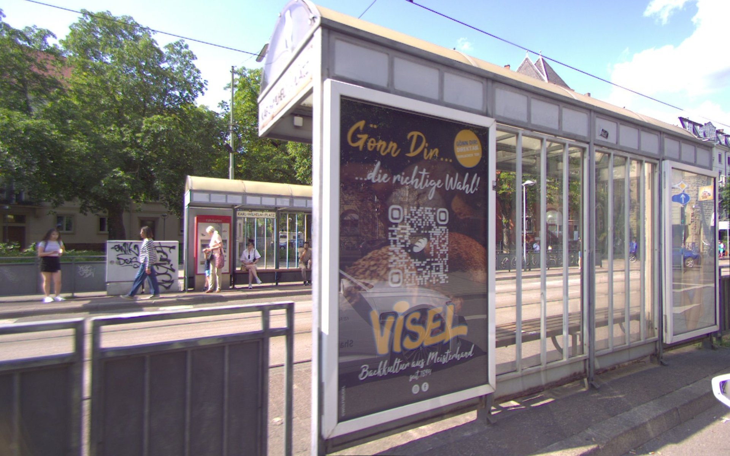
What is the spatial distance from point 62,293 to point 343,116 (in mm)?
9768

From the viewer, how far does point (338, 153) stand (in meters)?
2.04

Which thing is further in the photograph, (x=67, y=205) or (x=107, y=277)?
(x=67, y=205)

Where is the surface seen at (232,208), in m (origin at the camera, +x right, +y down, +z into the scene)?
(-3.99, -0.63, 11.06)

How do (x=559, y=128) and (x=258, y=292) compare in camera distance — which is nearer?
(x=559, y=128)

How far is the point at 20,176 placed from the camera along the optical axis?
17932 mm

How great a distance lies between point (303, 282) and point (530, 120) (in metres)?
8.37

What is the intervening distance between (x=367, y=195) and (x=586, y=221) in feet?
7.44

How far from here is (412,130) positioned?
238 cm

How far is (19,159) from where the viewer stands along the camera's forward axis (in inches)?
656

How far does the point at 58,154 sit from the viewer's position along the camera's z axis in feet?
61.3

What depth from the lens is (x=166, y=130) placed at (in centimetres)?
1867

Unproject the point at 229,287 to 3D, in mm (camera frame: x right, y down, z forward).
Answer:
(-3434, 1346, 9296)

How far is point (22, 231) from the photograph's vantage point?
30.6 metres

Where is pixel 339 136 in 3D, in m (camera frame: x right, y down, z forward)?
(-0.16, -0.49, 2.05)

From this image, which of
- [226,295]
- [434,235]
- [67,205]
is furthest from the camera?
[67,205]

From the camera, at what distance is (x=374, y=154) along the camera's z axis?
2.19 m

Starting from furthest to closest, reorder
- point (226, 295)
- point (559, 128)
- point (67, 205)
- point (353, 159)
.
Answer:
1. point (67, 205)
2. point (226, 295)
3. point (559, 128)
4. point (353, 159)

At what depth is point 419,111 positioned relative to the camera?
2.37 m

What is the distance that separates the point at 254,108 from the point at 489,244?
6.83ft

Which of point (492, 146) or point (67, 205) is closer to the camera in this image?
point (492, 146)

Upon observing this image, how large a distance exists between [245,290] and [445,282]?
7694 millimetres

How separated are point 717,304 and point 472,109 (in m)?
4.84
